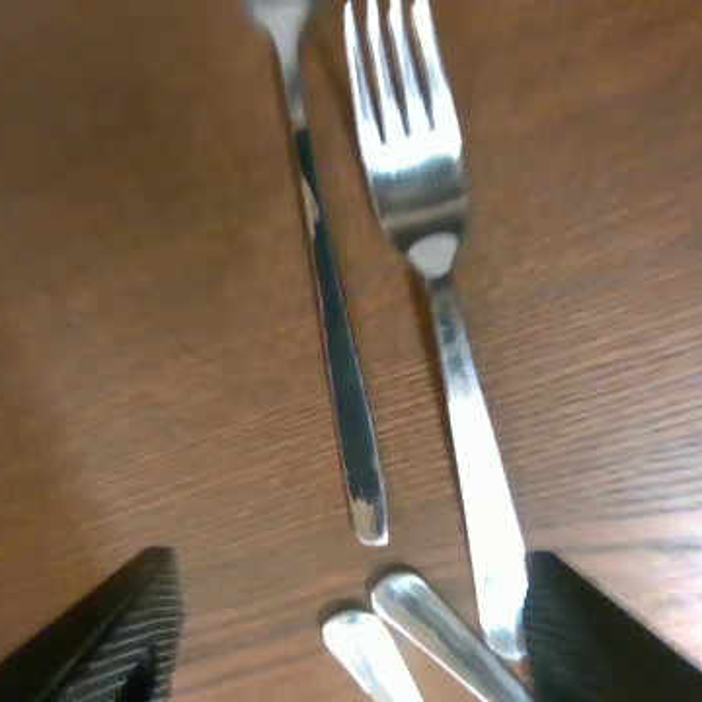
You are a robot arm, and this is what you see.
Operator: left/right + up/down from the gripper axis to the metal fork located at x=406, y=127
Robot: 1.7 cm to the right, 5.4 cm up
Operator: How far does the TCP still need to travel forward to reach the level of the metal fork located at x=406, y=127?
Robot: 11.5 cm
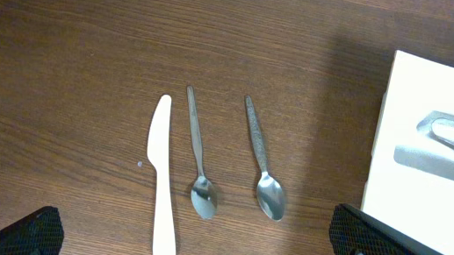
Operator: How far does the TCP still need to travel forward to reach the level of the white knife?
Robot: 19.1 cm
